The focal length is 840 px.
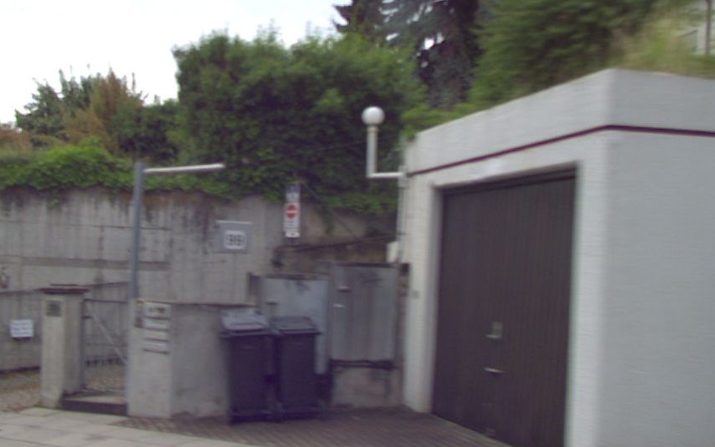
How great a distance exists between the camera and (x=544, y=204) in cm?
725

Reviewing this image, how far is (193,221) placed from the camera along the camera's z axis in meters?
12.7

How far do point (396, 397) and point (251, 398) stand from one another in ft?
5.87

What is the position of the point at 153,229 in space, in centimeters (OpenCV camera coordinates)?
(-308, 7, 1249)

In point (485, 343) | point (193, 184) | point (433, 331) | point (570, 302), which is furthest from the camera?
point (193, 184)

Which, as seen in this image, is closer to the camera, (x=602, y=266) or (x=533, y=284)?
(x=602, y=266)

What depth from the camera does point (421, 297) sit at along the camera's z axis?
8.99 m

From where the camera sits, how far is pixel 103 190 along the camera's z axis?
12202 millimetres

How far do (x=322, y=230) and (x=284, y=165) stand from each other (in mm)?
1173

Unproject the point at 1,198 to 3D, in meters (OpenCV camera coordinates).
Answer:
(-5.19, -0.39, 11.68)

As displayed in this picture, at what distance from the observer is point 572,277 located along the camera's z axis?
6.86m

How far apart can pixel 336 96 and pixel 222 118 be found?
1816 mm

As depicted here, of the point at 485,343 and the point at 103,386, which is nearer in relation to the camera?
the point at 485,343

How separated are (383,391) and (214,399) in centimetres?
182

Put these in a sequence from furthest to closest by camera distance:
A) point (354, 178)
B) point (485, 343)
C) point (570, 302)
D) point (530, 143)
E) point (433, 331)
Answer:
point (354, 178) → point (433, 331) → point (485, 343) → point (530, 143) → point (570, 302)

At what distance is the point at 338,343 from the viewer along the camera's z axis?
8.85 m

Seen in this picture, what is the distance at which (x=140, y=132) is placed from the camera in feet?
57.3

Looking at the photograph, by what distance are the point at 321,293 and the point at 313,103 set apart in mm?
4975

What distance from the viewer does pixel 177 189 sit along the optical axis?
12.6 metres

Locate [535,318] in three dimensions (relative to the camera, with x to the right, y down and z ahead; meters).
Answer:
(1.45, 0.78, 7.35)

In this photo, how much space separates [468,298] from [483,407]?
104 centimetres

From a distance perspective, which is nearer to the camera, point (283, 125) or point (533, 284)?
point (533, 284)

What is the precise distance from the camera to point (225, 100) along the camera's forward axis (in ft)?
42.0
